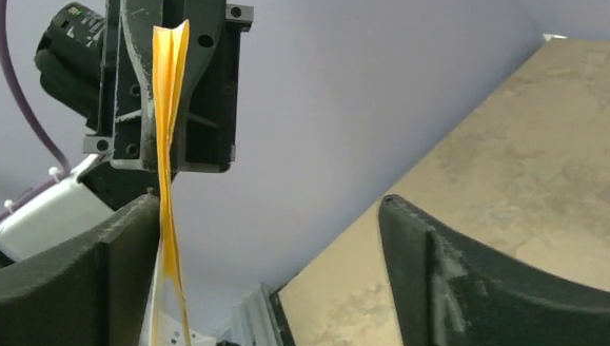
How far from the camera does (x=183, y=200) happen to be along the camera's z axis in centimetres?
83.9

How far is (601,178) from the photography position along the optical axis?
0.59 m

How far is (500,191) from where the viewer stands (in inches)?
27.04

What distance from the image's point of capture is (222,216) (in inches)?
34.20

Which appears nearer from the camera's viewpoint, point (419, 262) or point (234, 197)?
point (419, 262)

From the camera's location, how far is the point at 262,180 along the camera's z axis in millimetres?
862

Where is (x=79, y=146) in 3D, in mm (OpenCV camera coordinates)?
(-388, -46, 758)

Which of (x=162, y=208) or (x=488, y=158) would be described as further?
(x=488, y=158)

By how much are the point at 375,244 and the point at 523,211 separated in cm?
24.7

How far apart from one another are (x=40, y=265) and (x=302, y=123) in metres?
0.76

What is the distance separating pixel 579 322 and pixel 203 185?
31.57 inches

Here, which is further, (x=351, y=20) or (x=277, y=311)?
(x=277, y=311)

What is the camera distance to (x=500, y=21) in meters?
0.87

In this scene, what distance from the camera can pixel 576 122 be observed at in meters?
0.68

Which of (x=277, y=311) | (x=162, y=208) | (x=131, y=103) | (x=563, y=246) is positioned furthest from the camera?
(x=277, y=311)

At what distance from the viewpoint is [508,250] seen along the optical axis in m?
0.61

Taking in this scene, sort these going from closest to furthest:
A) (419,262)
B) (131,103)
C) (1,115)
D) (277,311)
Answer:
(419,262) → (131,103) → (1,115) → (277,311)

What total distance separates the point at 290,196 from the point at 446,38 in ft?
1.36

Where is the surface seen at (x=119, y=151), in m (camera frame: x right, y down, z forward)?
(-0.091, -0.010, 0.217)

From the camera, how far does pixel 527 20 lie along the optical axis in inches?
34.74

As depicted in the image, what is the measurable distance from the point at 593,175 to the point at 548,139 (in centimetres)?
10.7

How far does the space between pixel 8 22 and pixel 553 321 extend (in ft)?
2.70

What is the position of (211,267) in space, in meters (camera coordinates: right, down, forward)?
(-0.187, 0.186, 0.900)
